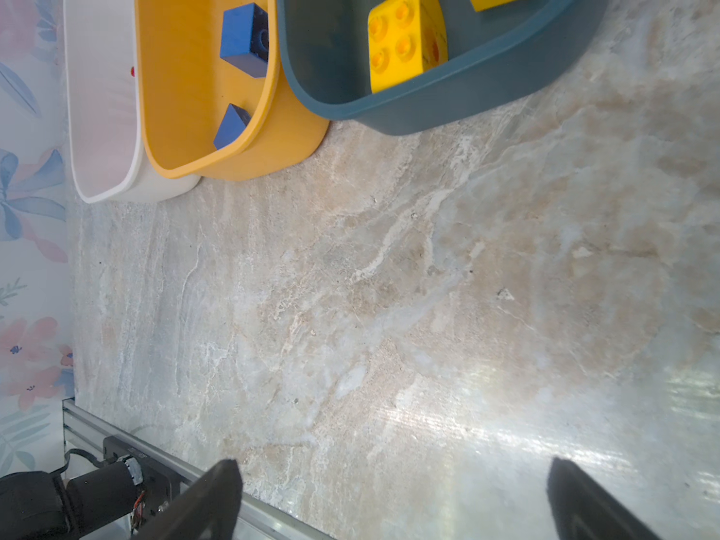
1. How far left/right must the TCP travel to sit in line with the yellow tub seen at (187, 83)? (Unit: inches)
Left 7.0 in
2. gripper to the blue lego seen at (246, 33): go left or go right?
Left
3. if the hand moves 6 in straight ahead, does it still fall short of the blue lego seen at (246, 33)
Yep
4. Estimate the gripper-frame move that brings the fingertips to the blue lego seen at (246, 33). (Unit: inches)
Left 4.1 in; up 5.4 in; forward 9.1 in
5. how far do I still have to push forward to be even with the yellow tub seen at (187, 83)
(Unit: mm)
Approx. 276 mm
